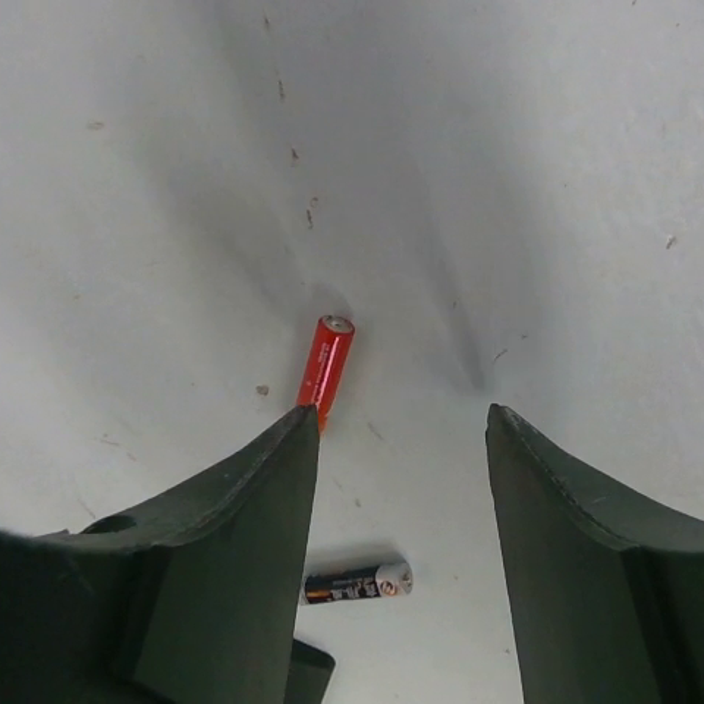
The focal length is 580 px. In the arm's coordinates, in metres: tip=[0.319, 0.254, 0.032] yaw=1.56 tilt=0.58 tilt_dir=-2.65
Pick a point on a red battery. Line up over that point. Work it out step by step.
Red battery: pixel (333, 338)
Going straight down, the gripper lands at: (418, 396)
Error right in the picture: about -0.020 m
Error up in the picture: about 0.019 m
Picture right, in the arm's axes = (cos(yaw), sin(yaw)) = (cos(1.56), sin(1.56)) = (0.011, 1.000)
Picture up, in the arm's axes = (-sin(yaw), cos(yaw)) = (-1.000, 0.011)
Move = error right * picture right + error up * picture up = -0.020 * (0.011, 1.000) + 0.019 * (-1.000, 0.011) = (-0.019, -0.020) m
Target = tip + move = (0.319, 0.254) + (-0.019, -0.020) = (0.300, 0.234) m
Distance to move = sqrt((-0.019)^2 + (-0.020)^2) = 0.028 m
Lined up before moving (within 0.02 m)? 0.028 >= 0.02, so no
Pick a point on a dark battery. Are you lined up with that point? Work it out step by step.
Dark battery: pixel (382, 580)
Going straight down, the gripper lands at: (418, 396)
Error right in the picture: about -0.010 m
Error up in the picture: about -0.065 m
Picture right, in the arm's axes = (cos(yaw), sin(yaw)) = (cos(1.56), sin(1.56)) = (0.011, 1.000)
Picture up, in the arm's axes = (-sin(yaw), cos(yaw)) = (-1.000, 0.011)
Move = error right * picture right + error up * picture up = -0.010 * (0.011, 1.000) + (-0.065) * (-1.000, 0.011) = (0.065, -0.011) m
Target = tip + move = (0.319, 0.254) + (0.065, -0.011) = (0.384, 0.243) m
Distance to move = sqrt(0.065^2 + (-0.011)^2) = 0.066 m
Lined up (within 0.02 m)? 0.066 >= 0.02, so no
